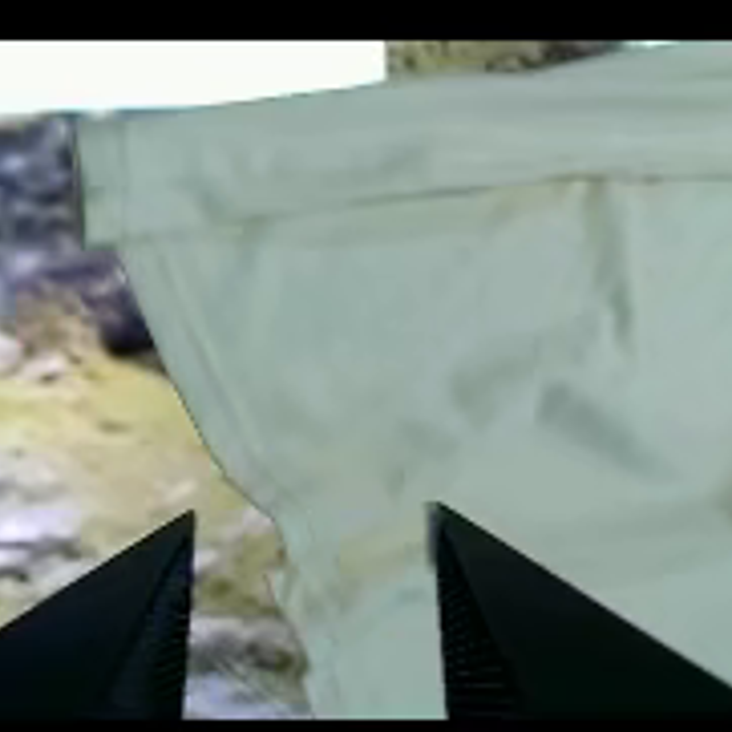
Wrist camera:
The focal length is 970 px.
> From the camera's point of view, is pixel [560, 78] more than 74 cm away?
no
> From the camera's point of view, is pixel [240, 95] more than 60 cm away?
no
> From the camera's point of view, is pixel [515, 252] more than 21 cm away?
yes
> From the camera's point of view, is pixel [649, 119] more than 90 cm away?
no
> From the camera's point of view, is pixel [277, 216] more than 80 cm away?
no
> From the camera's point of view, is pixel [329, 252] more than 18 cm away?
yes
